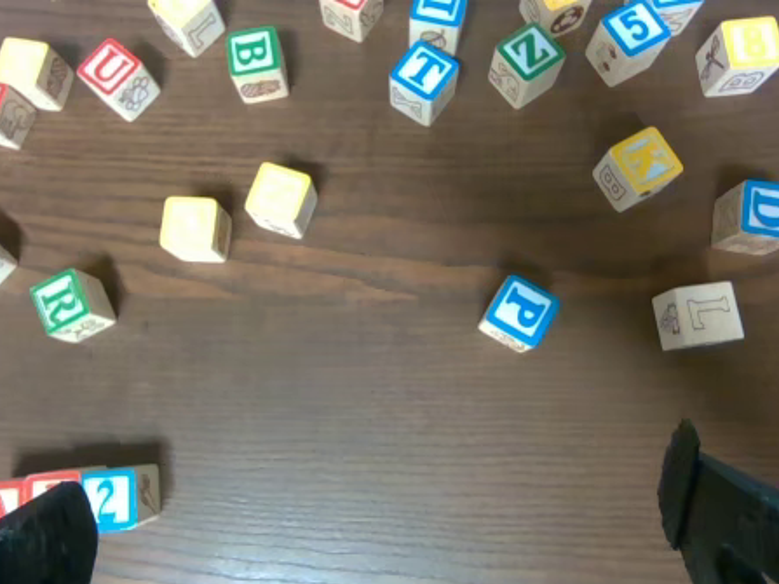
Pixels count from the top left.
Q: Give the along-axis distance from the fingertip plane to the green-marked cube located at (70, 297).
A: approx. 21.4 cm
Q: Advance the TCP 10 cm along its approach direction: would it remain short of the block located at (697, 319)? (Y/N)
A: Y
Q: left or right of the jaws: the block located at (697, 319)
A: right
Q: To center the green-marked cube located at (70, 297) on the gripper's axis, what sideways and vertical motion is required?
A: 16.5 cm left / 5.1 cm down
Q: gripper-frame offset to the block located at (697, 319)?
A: 17.0 cm right / 5.3 cm down / 19.1 cm forward
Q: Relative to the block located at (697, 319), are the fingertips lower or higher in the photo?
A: lower
